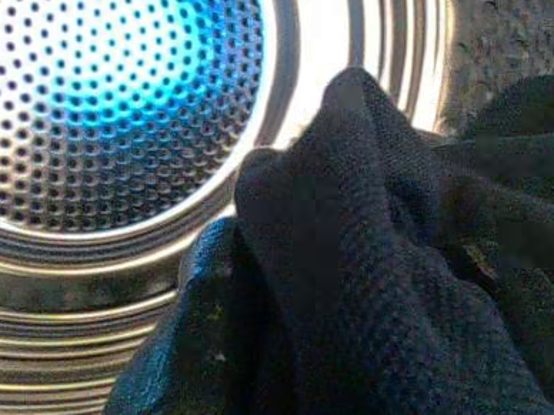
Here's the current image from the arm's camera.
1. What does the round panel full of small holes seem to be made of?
It seems to be made of shiny metal.
2. the depth at point 184,397, in cm? Roughly is fine.
6 cm
3. Estimate depth: the silver perforated steel drum seen at 52,43. (Unit: cm) Roughly is fine.
47 cm
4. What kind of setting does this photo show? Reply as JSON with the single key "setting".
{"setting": "inside the drum of a laundry machine"}
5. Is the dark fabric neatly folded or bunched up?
The dark fabric is bunched up.
6. How far off is point 313,307 from whoever took this picture, in cm? Roughly is fine.
6 cm
7. Determine whether point 27,335 is positioned farther from the camera than point 306,267. Yes or no?
Yes
